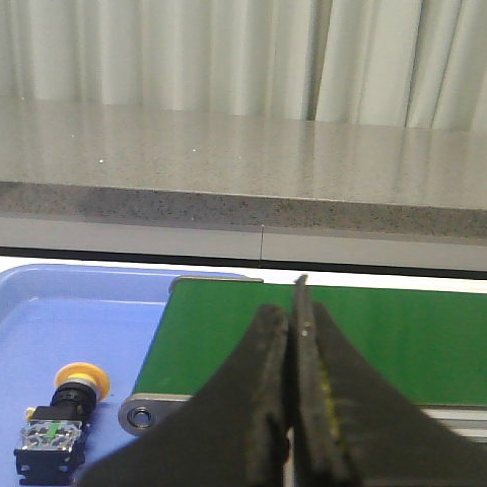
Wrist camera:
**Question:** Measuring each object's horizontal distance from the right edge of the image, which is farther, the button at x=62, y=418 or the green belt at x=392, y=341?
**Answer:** The button.

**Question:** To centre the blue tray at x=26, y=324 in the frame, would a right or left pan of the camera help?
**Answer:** Left.

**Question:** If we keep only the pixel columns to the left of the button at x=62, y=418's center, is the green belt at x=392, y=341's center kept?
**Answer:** No.

